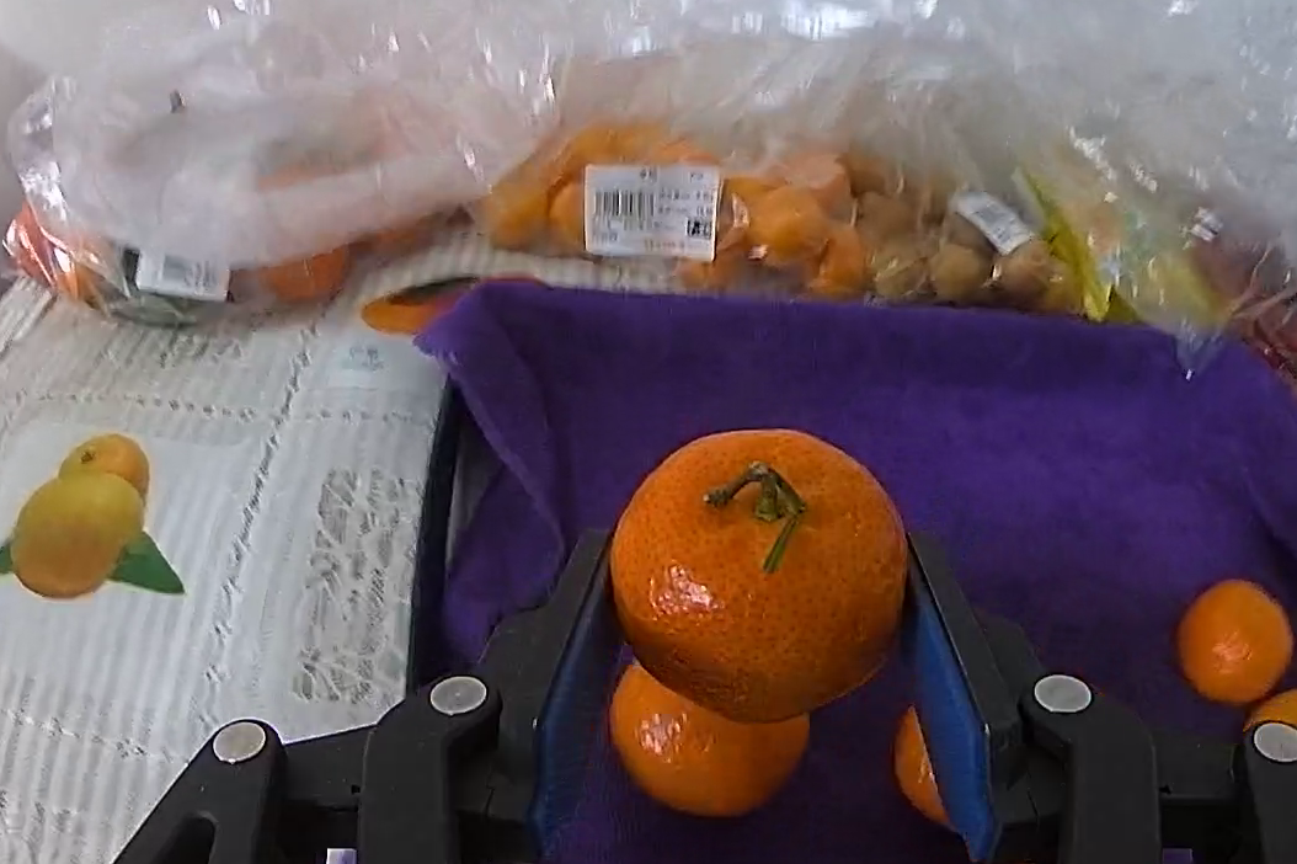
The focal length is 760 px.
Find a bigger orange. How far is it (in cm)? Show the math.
Position in the image: (759, 549)
Edges: (612, 576), (905, 576)
Size in pixels = 905 - 612 = 293 px
Actual size ≈ 4.0 cm
Depth = focal length × actual size / size in pixels = 760 × 4.0 / 293 = 10.4 cm
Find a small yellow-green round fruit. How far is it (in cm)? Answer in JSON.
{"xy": [110, 456], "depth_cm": 18.1}
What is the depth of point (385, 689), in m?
0.16
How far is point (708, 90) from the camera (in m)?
0.26
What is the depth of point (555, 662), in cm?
8.1
